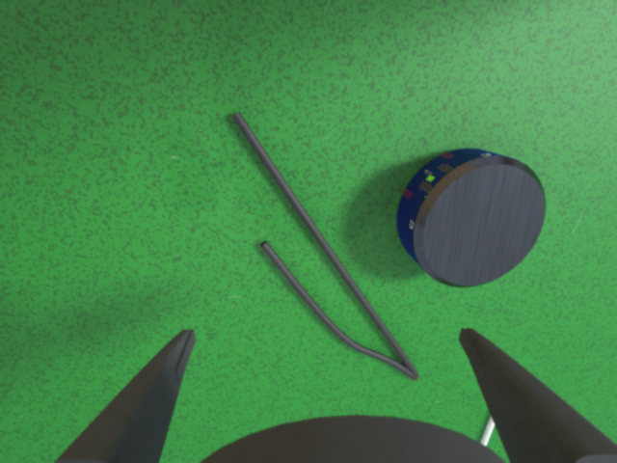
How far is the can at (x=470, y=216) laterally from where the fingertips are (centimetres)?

8.7 centimetres to the right.

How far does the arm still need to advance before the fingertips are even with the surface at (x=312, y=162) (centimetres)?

10.3 centimetres.

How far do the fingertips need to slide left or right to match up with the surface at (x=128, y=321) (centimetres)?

12.6 centimetres to the left.

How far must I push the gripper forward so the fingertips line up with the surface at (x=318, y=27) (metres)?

0.110 metres.

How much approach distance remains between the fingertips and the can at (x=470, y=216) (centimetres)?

7.9 centimetres.

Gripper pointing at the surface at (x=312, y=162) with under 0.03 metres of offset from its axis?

No.

